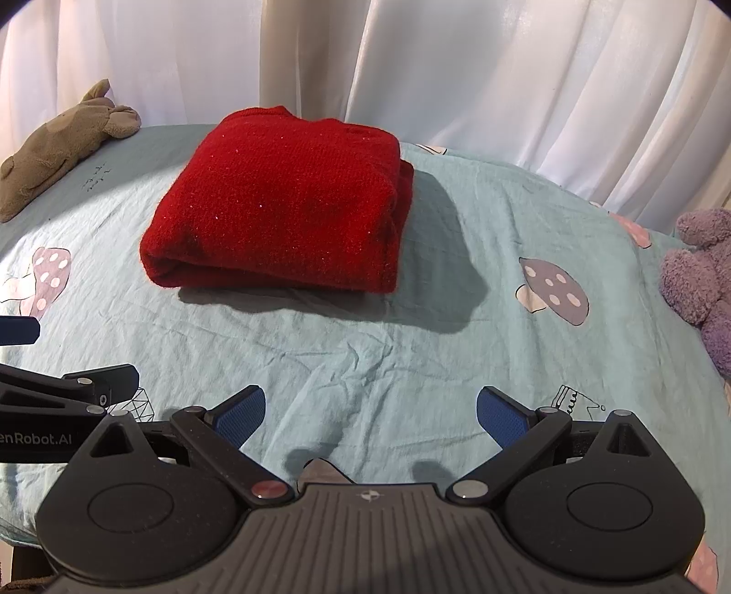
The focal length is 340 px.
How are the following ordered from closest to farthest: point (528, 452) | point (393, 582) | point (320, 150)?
point (393, 582), point (528, 452), point (320, 150)

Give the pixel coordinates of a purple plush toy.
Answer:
[704, 273]

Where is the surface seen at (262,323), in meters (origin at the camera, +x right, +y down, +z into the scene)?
(-0.092, 0.012, 0.283)

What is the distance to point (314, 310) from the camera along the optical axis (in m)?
0.296

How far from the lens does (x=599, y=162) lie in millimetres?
466

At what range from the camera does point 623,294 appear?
1.111 feet

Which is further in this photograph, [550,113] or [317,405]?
[550,113]

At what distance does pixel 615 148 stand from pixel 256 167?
0.571 m

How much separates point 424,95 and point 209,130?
37.0 cm

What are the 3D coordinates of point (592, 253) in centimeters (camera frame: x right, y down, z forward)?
(30.7, -7.7, 39.4)

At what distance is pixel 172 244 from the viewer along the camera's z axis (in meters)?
0.234

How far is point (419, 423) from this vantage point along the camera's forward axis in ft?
0.807

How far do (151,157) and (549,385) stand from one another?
632 mm

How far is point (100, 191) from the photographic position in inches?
15.30

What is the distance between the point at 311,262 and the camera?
24.6 cm

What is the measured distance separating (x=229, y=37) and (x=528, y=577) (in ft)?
2.148

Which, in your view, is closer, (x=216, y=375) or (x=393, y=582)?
(x=393, y=582)

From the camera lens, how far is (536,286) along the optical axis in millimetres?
347
